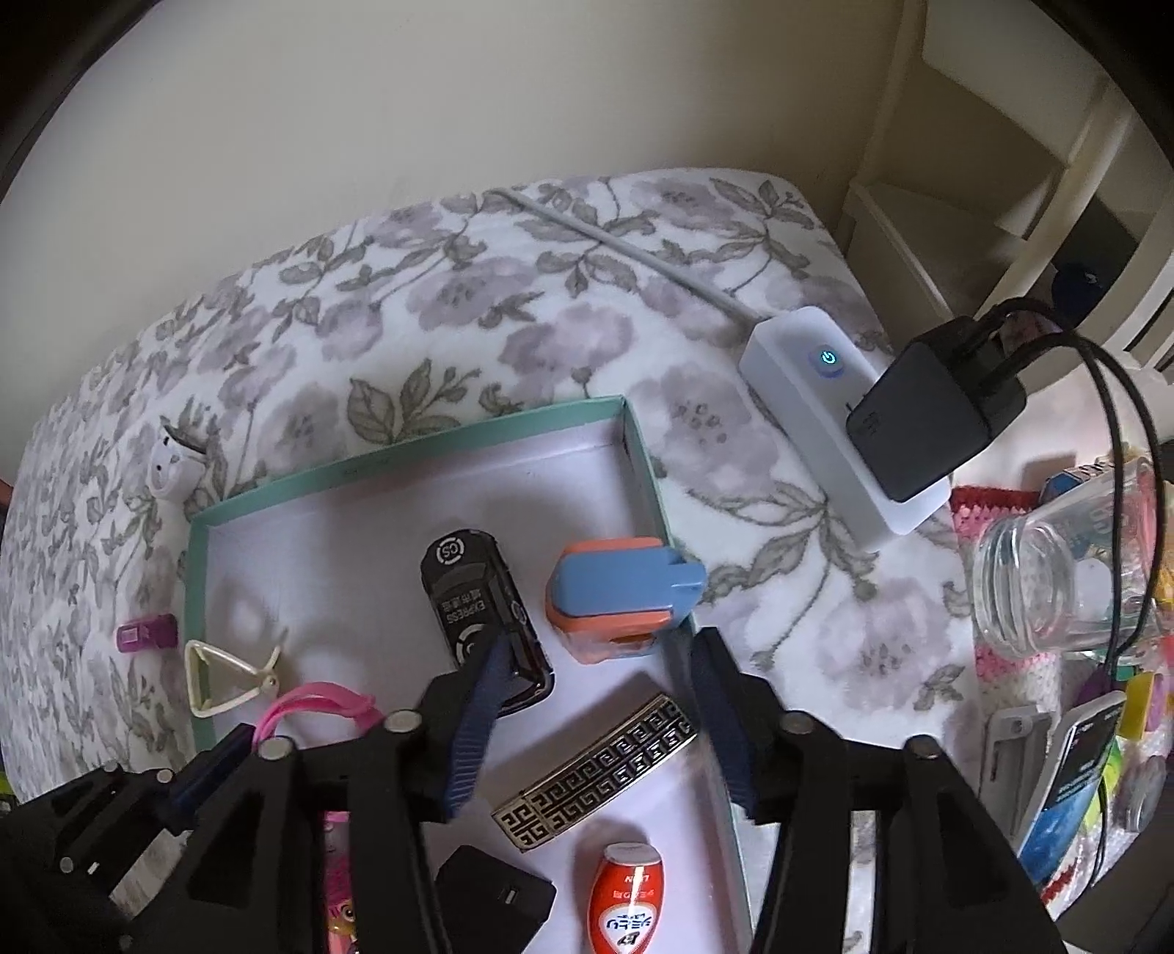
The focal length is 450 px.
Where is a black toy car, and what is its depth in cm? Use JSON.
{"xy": [476, 609], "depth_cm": 14.7}
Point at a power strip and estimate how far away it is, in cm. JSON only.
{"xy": [829, 412], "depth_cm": 16.9}
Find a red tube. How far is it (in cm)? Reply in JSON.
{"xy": [624, 902], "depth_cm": 11.6}
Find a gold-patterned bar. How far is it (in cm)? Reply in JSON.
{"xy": [601, 762], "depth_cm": 14.0}
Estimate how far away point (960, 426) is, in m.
0.10
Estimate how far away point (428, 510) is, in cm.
18.9
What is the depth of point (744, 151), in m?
0.27
